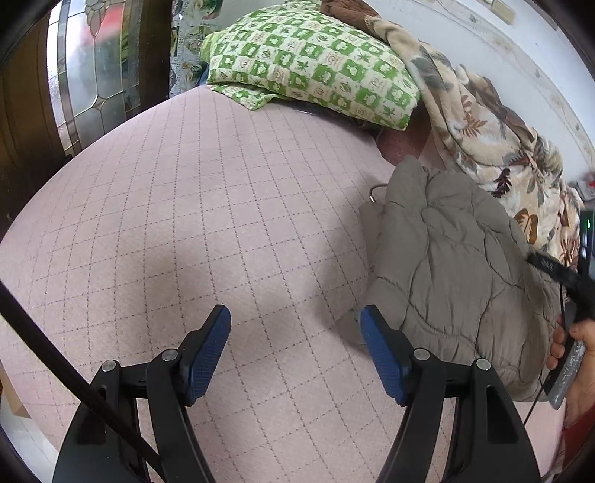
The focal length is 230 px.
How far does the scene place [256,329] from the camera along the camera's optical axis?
0.625ft

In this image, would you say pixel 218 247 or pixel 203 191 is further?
pixel 203 191

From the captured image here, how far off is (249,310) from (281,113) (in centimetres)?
42.2

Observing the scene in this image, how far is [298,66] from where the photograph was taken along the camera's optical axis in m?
0.351

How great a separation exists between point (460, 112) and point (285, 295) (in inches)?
20.68

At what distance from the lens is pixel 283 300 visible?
0.215 metres

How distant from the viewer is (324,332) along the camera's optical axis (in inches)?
8.14

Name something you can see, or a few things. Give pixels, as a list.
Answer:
- puffy grey quilted jacket (454, 275)

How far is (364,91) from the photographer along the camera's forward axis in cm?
34.5

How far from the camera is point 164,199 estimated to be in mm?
248

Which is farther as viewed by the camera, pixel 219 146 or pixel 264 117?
pixel 264 117

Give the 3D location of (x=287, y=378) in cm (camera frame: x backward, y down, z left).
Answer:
(-17.1, 11.0, 0.7)

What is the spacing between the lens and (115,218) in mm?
213

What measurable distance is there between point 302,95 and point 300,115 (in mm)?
49

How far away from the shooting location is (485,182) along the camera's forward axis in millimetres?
395

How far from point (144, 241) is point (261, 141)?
0.260 metres

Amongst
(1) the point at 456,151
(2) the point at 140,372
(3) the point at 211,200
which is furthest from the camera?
(1) the point at 456,151

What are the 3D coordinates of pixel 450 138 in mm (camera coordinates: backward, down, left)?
(-368, -235, -332)
